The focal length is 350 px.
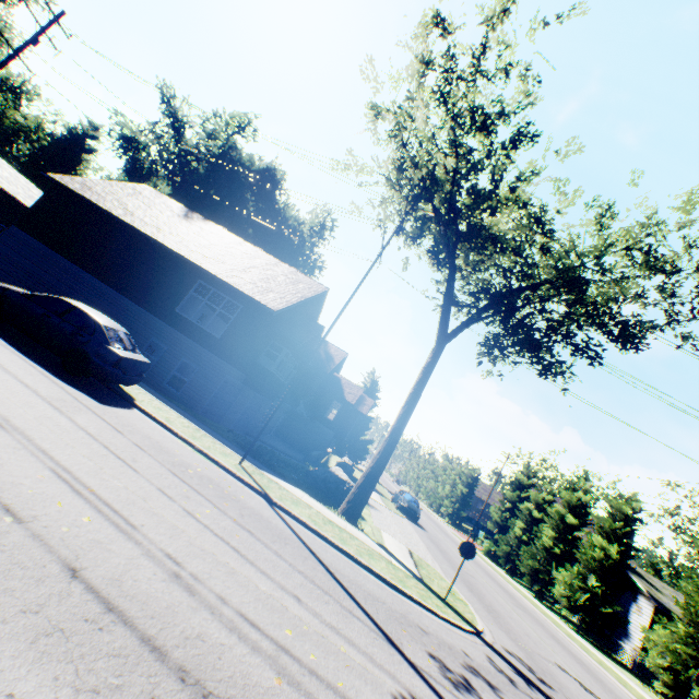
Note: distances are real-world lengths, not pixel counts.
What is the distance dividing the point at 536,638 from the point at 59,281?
2792 centimetres

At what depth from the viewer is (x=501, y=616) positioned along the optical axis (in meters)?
13.8

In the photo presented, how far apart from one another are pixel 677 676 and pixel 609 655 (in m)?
6.73

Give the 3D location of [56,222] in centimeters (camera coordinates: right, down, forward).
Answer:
(-1648, -715, 1964)

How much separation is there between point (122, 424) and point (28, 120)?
7874cm

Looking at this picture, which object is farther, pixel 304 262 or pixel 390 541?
pixel 304 262

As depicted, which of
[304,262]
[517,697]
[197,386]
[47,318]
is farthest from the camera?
[304,262]

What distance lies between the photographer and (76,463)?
536 cm

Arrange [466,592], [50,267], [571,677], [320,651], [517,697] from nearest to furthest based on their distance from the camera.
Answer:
[320,651] → [517,697] → [571,677] → [466,592] → [50,267]

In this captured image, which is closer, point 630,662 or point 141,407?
point 141,407

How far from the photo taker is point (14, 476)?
4.22 m

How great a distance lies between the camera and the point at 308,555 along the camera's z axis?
7.60 meters

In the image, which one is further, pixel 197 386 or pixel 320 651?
pixel 197 386

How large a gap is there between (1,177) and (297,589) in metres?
39.3

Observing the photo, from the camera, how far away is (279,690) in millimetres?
3596

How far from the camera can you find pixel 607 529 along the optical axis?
84.9 feet

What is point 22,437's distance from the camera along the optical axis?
5.13 metres

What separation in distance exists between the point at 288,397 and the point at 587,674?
22653 mm

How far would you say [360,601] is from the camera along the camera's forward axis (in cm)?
699

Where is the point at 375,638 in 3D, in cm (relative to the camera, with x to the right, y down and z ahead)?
(43, 487, 589)

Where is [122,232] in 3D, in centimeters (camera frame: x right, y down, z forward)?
(-1258, -652, 1941)

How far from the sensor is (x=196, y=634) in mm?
3637

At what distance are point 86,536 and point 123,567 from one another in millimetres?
576
